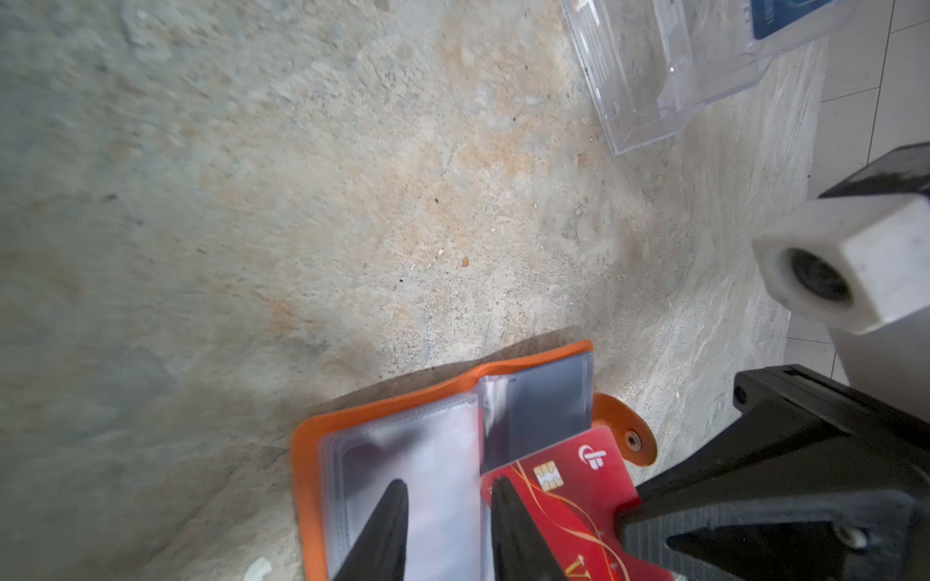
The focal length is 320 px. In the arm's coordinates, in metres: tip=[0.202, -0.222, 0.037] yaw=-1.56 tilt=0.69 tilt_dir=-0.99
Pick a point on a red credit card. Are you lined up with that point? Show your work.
Red credit card: at (568, 483)
Going straight down, the gripper lands at: (407, 460)
Offset right in the picture ≈ 0.060 m
Offset up in the picture ≈ -0.019 m
Picture right, in the arm's axes = (cos(yaw), sin(yaw)) = (cos(-1.56), sin(-1.56)) = (0.011, -1.000)
Picture up, in the arm's axes = (-sin(yaw), cos(yaw)) = (1.000, 0.011)
Move = offset right * picture right + offset up * picture up = 0.060 * (0.011, -1.000) + (-0.019) * (1.000, 0.011) = (-0.018, -0.060) m
New position = tip + move = (0.202, -0.222) + (-0.018, -0.060) = (0.184, -0.282) m
Distance to move = sqrt((-0.018)^2 + (-0.060)^2) = 0.063 m
Lined up (within 0.02 m)? 0.063 >= 0.02, so no
